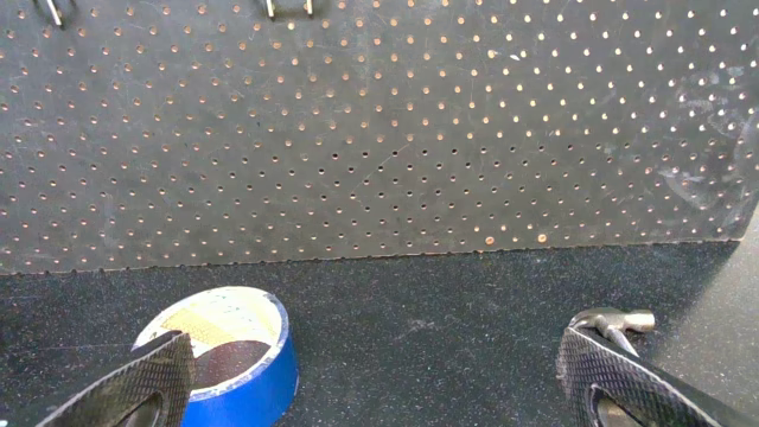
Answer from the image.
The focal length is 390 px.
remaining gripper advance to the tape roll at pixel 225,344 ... 13.6 centimetres
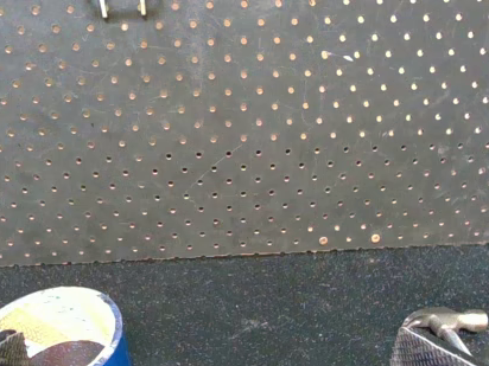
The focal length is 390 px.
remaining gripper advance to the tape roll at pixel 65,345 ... 13.5 centimetres
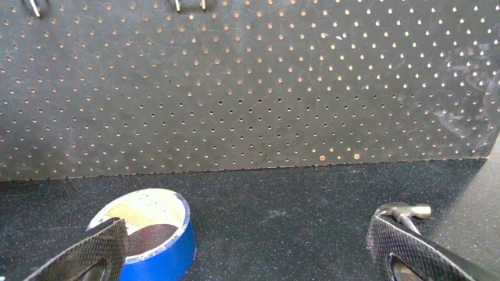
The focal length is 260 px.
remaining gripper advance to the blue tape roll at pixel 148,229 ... 13.2 centimetres
